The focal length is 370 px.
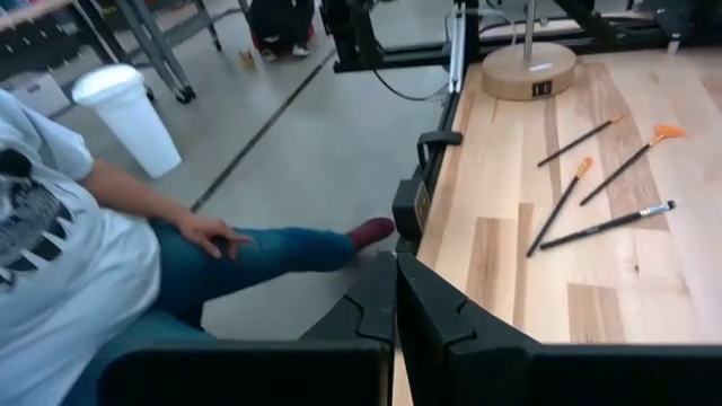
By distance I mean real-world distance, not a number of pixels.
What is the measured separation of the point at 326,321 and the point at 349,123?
2333 millimetres

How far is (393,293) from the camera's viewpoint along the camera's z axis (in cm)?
7.7

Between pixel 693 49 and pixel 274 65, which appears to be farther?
pixel 274 65

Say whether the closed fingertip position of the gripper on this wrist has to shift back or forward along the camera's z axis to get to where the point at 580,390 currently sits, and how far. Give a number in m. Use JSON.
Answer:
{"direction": "back", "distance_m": 0.073}

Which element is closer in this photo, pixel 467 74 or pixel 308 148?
pixel 467 74

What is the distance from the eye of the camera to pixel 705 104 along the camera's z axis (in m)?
0.462

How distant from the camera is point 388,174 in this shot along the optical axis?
73.51 inches

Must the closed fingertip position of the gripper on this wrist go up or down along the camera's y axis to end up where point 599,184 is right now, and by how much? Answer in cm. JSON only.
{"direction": "up", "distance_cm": 4.1}

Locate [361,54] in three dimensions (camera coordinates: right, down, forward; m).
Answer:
(0.000, -0.272, 0.663)

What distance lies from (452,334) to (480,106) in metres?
0.570

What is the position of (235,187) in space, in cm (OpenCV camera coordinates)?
(-72.8, -9.8, 210.6)

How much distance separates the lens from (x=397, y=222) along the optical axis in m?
0.391

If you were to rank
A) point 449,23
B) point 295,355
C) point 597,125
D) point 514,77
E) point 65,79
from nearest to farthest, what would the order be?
point 295,355, point 597,125, point 514,77, point 449,23, point 65,79

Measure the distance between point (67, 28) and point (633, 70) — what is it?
4.020 metres

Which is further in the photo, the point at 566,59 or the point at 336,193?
the point at 336,193

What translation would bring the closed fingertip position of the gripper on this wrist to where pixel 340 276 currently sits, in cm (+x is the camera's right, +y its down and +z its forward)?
(-9.5, 26.6, 133.6)

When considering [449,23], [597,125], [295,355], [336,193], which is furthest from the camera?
[336,193]

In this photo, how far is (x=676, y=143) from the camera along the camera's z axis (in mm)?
425

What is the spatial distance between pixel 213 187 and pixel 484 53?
1856 millimetres

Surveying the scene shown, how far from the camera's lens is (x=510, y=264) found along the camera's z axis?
357 millimetres

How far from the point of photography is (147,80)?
3.783m

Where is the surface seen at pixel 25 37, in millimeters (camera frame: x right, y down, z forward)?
(-2611, -1297, 2825)

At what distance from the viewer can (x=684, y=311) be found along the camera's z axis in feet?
0.951

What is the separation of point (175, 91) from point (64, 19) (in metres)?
0.968

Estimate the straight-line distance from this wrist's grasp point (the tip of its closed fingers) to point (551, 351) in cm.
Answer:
7.5

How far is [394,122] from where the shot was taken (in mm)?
2222

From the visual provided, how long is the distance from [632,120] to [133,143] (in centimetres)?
257.2
